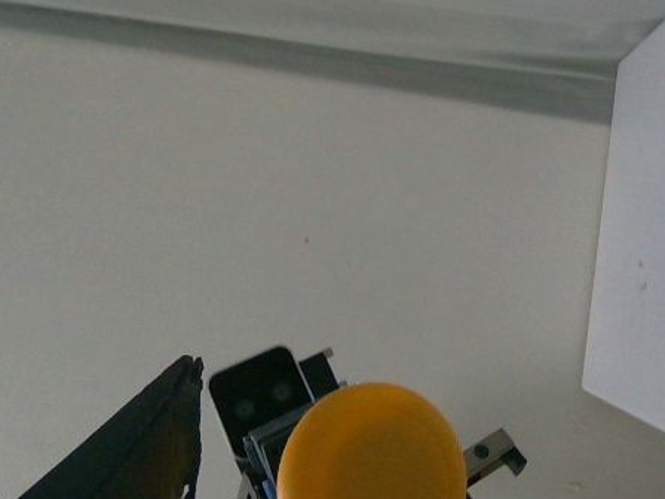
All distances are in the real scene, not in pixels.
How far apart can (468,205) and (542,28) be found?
259mm

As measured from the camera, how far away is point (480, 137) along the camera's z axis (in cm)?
84.8

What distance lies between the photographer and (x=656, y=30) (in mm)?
709

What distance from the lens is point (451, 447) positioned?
0.369 ft

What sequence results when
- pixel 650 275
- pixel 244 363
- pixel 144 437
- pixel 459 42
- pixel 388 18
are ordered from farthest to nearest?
1. pixel 459 42
2. pixel 388 18
3. pixel 650 275
4. pixel 244 363
5. pixel 144 437

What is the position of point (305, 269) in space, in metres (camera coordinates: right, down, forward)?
(-0.038, 0.028, 0.863)

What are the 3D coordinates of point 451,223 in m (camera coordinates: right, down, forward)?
(0.174, -0.038, 0.849)

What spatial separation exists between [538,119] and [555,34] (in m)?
0.133

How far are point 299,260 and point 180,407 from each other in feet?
2.534

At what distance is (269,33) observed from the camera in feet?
2.712

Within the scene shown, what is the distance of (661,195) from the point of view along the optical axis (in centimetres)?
65.1

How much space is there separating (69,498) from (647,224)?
2.400ft

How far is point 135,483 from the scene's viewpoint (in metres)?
0.080

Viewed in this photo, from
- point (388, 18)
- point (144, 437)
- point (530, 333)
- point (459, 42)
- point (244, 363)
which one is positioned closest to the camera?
point (144, 437)

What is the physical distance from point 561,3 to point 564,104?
8.13 inches

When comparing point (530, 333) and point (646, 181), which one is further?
point (530, 333)

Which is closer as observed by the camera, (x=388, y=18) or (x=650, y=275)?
(x=650, y=275)

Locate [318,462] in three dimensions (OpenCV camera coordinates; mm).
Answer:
(-2, 38, 108)

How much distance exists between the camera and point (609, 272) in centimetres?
77.5

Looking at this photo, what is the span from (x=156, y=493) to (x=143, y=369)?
84.2 cm

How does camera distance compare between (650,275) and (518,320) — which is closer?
(650,275)

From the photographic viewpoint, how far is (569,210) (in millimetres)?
837

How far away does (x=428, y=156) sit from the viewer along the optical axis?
0.852 meters
